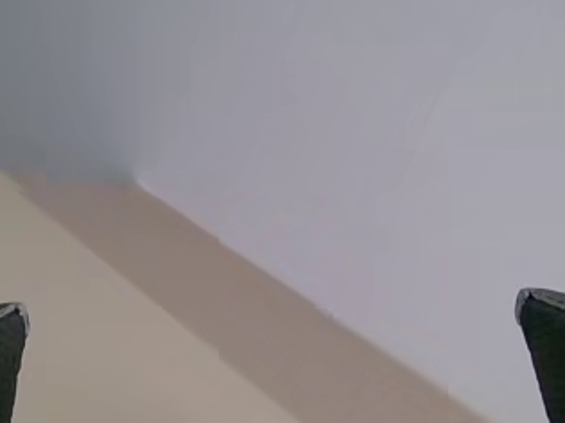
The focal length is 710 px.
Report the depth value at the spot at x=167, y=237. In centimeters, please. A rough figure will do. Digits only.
82
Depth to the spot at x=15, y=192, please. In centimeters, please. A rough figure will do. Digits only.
78
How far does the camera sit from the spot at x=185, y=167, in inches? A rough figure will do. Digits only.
35
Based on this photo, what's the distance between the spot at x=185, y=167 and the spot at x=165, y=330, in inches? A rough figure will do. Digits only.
13
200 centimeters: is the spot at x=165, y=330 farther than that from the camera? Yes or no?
no
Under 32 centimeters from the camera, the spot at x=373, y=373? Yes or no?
no
